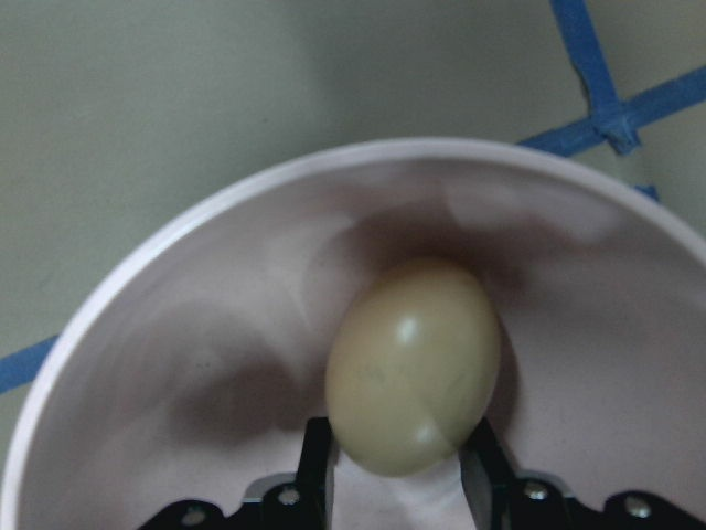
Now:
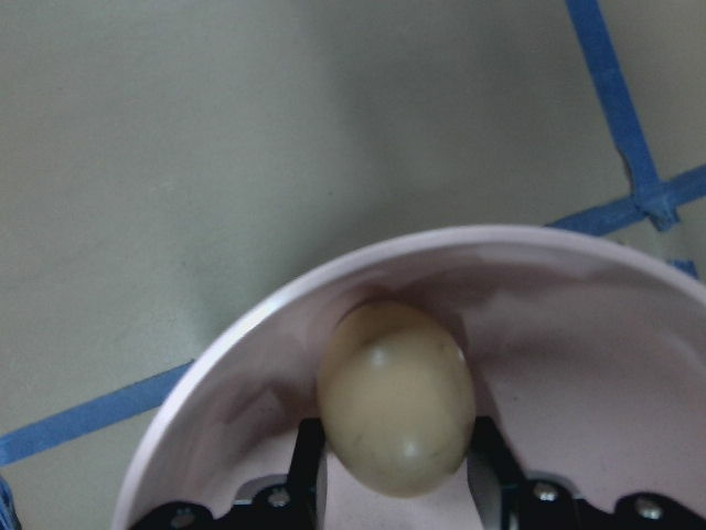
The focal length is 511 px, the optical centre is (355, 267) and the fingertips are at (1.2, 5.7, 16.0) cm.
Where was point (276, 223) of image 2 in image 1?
[206, 154]
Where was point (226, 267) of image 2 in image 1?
[155, 204]
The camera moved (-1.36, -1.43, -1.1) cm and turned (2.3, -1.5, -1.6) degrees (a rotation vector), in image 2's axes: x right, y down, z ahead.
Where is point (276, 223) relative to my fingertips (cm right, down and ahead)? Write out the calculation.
Match in image 1: (206, 154)
Lens distortion: small
With the camera's turn undone = (206, 154) rotated by (-2.3, 1.5, 1.6) degrees = (224, 172)
Parallax in x = 224 - 276 = -52 px
Pixels from centre = 224 - 355 = -131 px
Depth = (focal length * move right - pixels from centre * move ahead) / parallax = (511 * (-1.36) - (-131) * (-1.1)) / (-52) = (-694.96 - 144.1) / (-52) = -839.06 / (-52) = 16.1 cm
Right of the camera = (x - centre x) * depth / focal length = (276 - 355) * 16.1 / 511 = -2.5 cm
Down from the camera = (y - centre y) * depth / focal length = (223 - 267) * 16.1 / 511 = -1.4 cm
From the fingertips = (right, down, depth) - fingertips = (-2.5, -1.4, 16.1) - (1.2, 5.7, 16.0) = (-3.7, -7.1, 0.1) cm
Between the fingers? no
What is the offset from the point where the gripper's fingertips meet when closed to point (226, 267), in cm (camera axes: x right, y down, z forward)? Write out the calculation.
Match in image 1: (155, 204)
Lens distortion: small
With the camera's turn undone = (155, 204) rotated by (-2.3, 1.5, 1.6) degrees = (173, 220)
Parallax in x = 173 - 226 = -53 px
Pixels from centre = 173 - 355 = -182 px
Depth = (focal length * move right - pixels from centre * move ahead) / parallax = (511 * (-1.36) - (-182) * (-1.1)) / (-53) = (-694.96 - 200.2) / (-53) = -895.16 / (-53) = 16.9 cm
Right of the camera = (x - centre x) * depth / focal length = (226 - 355) * 16.9 / 511 = -4.3 cm
Down from the camera = (y - centre y) * depth / focal length = (267 - 267) * 16.9 / 511 = 0.0 cm
From the fingertips = (right, down, depth) - fingertips = (-4.3, 0.0, 16.9) - (1.2, 5.7, 16.0) = (-5.5, -5.7, 0.9) cm
Between the fingers? no
